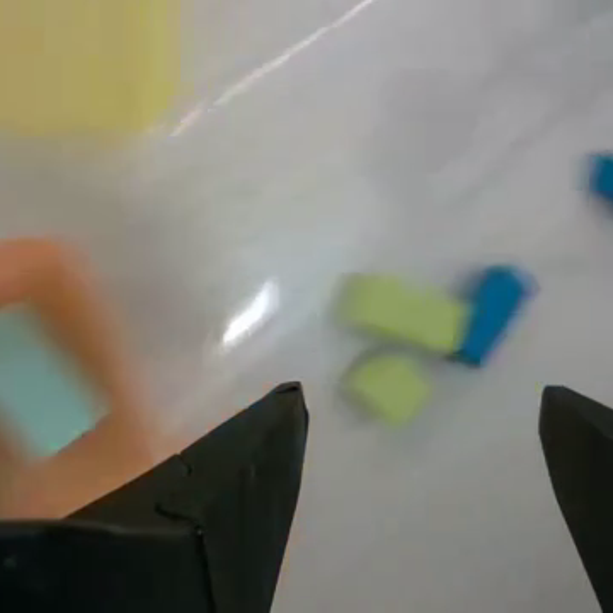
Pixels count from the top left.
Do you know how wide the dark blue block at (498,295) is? 28 mm
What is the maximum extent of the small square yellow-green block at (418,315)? 72 mm
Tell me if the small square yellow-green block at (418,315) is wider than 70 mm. no
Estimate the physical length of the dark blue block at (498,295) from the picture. 64 mm
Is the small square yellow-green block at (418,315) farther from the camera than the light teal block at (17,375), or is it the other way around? the small square yellow-green block
